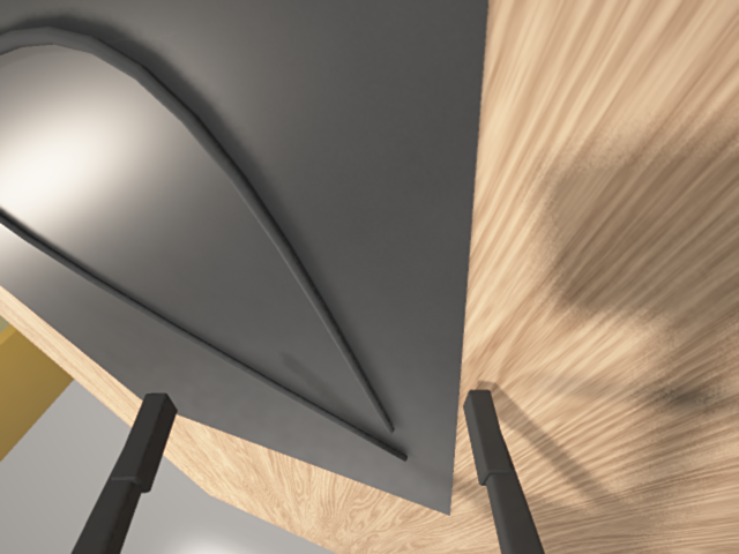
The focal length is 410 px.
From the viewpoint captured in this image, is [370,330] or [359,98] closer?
[359,98]

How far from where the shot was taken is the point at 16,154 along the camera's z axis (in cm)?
12.3

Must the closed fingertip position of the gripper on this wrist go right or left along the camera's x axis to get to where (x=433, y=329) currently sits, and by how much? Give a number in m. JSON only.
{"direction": "right", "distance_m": 0.032}

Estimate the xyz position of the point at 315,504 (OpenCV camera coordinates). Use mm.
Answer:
(-60, 254, 451)

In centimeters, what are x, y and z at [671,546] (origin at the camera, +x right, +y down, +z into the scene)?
(12.8, 11.4, 17.2)

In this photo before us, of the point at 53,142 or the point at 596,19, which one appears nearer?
the point at 596,19

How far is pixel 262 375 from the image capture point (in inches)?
7.51

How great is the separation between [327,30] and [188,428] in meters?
0.395

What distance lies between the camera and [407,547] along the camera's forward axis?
1.465ft

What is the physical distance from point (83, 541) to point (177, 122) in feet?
0.310

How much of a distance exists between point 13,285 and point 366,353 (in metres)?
0.222

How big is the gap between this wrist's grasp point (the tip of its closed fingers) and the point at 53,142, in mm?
104

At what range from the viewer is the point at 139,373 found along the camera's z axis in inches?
11.04

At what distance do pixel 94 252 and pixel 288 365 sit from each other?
87 mm

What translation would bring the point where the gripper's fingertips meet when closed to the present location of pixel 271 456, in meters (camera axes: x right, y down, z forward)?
(-0.066, 0.112, 0.215)

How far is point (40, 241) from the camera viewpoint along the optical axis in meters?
0.167

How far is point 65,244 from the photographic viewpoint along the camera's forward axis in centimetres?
16.1

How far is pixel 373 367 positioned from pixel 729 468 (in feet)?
0.350

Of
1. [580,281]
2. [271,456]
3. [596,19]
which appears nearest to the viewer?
[596,19]

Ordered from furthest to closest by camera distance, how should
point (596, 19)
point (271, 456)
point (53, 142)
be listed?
point (271, 456) → point (53, 142) → point (596, 19)

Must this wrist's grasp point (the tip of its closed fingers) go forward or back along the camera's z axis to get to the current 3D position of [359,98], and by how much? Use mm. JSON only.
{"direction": "back", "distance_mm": 49}

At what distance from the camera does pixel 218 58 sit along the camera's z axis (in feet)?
0.242

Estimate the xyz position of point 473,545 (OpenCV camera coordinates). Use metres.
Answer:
(0.081, 0.207, 0.312)

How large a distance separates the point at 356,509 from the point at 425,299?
34.9 centimetres

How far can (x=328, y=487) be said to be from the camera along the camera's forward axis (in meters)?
0.348

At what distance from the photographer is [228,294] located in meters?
0.143

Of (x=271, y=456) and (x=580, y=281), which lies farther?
(x=271, y=456)
